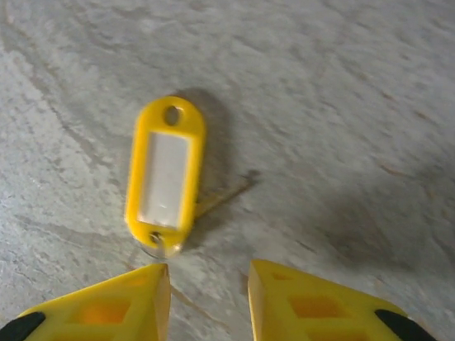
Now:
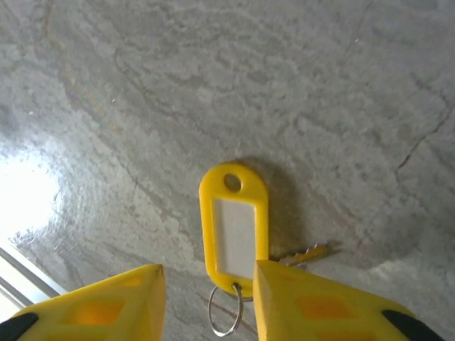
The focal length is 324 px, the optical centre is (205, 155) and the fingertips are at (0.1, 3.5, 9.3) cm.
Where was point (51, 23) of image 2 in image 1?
out of view
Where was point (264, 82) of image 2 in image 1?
[202, 9]
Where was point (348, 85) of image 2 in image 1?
[271, 8]
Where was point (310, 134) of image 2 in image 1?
[242, 54]
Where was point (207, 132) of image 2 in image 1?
[147, 62]
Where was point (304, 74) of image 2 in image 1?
[236, 0]
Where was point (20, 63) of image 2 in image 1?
out of view
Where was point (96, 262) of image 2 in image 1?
[0, 246]
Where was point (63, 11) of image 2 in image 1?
out of view
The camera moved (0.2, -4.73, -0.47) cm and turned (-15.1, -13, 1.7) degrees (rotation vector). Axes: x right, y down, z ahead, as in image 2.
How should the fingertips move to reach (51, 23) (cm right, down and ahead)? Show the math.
Match in image 1: out of view, so can't triangulate
Depth by eye: about 10.4 cm
Right of the camera = (x - centre x) * depth / focal length = (51 - 205) * 10.4 / 324 = -4.9 cm
Down from the camera = (y - centre y) * depth / focal length = (23 - 155) * 10.4 / 324 = -4.2 cm
Offset = (right, down, depth) - fingertips = (-4.9, -4.2, 10.4) - (0.1, 3.5, 9.3) = (-5.0, -7.7, 1.1) cm
Between the fingers? no
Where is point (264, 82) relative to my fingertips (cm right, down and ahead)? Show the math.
Match in image 1: (202, 9)
Lens distortion: small
Corrected for the turn = (202, 9) rotated by (15.1, 13, -1.7) degrees = (277, -118)
Disparity in y = -118 - 82 = -200 px
Pixels from centre = -118 - 155 = -273 px
Depth = (focal length * move down - pixels from centre * move ahead) / disparity = (324 * (-4.73) - (-273) * (-0.47)) / (-200) = (-1532.52 - 128.31) / (-200) = -1660.83 / (-200) = 8.3 cm
Right of the camera = (x - centre x) * depth / focal length = (264 - 205) * 8.3 / 324 = 1.5 cm
Down from the camera = (y - centre y) * depth / focal length = (82 - 155) * 8.3 / 324 = -1.9 cm
Offset = (right, down, depth) - fingertips = (1.5, -1.9, 8.3) - (0.1, 3.5, 9.3) = (1.4, -5.4, -1.0) cm
Between the fingers? no
